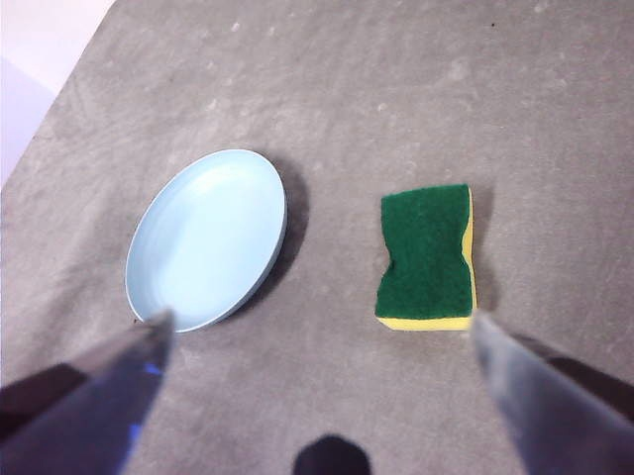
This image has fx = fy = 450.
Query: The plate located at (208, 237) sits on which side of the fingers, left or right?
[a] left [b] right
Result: [a] left
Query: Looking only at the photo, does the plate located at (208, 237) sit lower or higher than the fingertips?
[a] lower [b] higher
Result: [b] higher
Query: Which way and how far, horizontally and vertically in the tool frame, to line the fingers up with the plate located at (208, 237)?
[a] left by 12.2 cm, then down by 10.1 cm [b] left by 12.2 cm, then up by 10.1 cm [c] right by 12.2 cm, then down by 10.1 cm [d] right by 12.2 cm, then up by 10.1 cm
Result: [a] left by 12.2 cm, then down by 10.1 cm
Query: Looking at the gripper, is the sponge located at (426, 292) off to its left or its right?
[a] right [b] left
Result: [a] right
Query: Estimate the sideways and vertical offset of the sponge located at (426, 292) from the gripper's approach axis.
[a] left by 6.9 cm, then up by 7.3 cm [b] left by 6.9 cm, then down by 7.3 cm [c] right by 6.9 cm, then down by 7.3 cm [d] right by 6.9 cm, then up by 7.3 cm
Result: [c] right by 6.9 cm, then down by 7.3 cm
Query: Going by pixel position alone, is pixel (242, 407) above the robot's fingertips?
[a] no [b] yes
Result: [a] no
